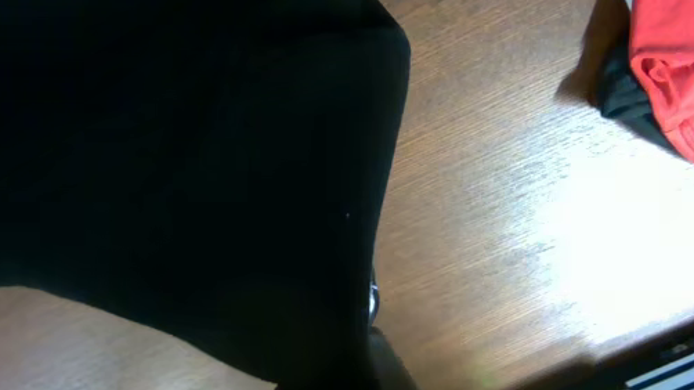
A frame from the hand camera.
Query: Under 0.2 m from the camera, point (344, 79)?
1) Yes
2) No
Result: 2
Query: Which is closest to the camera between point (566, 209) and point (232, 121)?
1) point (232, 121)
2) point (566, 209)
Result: 1
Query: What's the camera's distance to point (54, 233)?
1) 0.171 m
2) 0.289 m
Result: 2
